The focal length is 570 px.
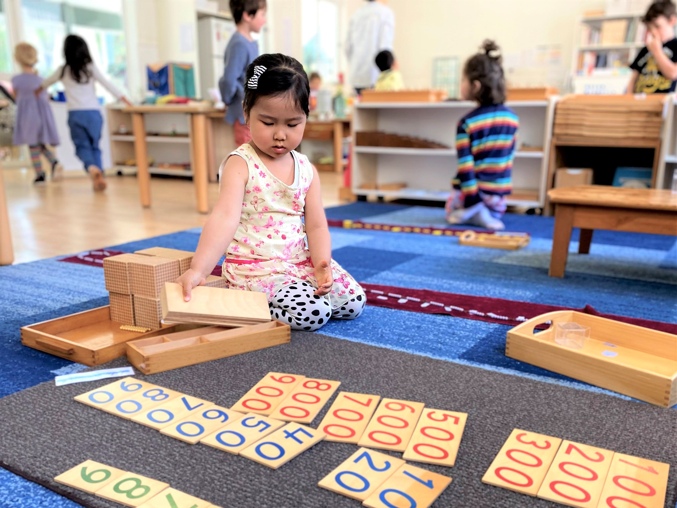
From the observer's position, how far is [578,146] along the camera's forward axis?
3861mm

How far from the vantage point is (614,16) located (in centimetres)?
610

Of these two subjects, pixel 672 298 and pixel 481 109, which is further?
pixel 481 109

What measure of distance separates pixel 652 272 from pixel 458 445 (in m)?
1.62

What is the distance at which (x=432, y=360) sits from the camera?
1.30 m

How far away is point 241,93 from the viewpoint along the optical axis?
9.85ft

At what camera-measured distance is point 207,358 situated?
1.28m

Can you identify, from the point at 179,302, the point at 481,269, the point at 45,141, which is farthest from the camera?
the point at 45,141

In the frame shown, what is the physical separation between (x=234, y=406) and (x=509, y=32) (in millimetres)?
6961

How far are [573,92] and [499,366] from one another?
6.03 m

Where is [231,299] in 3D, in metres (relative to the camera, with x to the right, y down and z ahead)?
(-0.25, 0.11, 1.35)

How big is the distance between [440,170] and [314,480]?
11.9 ft

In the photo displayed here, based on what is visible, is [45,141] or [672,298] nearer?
[672,298]

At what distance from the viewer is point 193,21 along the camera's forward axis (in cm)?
666

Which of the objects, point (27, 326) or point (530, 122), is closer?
point (27, 326)

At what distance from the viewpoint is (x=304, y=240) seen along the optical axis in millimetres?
1643

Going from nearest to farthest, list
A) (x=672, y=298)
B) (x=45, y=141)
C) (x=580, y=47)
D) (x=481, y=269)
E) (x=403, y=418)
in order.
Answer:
1. (x=403, y=418)
2. (x=672, y=298)
3. (x=481, y=269)
4. (x=45, y=141)
5. (x=580, y=47)

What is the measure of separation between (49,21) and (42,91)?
169 cm

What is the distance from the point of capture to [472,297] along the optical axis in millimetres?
1815

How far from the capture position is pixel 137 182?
5598 millimetres

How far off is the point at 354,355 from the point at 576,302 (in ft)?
2.77

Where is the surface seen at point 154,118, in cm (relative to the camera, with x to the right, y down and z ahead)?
(-199, -146, 617)

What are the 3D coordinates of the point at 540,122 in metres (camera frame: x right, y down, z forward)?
(1.37, -0.90, 3.89)
